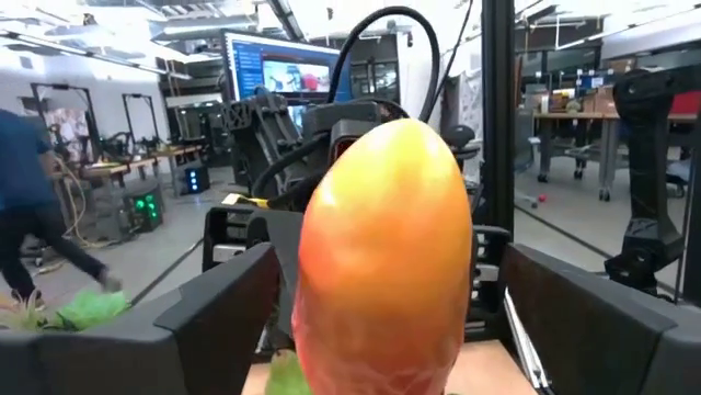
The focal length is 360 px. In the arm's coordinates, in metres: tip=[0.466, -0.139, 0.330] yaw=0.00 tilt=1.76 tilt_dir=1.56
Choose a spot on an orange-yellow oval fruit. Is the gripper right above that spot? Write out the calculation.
Orange-yellow oval fruit: at (383, 295)
Going straight down, the gripper lands at: (386, 262)
Offset right in the image: about -0.003 m
Offset up in the image: about -0.018 m
Image right, in the arm's axes = (cos(yaw), sin(yaw)) = (cos(0.00), sin(0.00)) = (1.000, 0.000)
Image up, in the arm's axes = (-sin(yaw), cos(yaw)) = (0.000, 1.000)
Move = offset right * image right + offset up * image up = -0.003 * (1.000, 0.000) + (-0.018) * (0.000, 1.000) = (-0.003, -0.018) m
New position = tip + move = (0.466, -0.139) + (-0.003, -0.018) = (0.463, -0.157) m
Length of the move = sqrt((-0.003)^2 + (-0.018)^2) = 0.018 m
Lined up (within 0.02 m)? 0.018 < 0.02, so yes
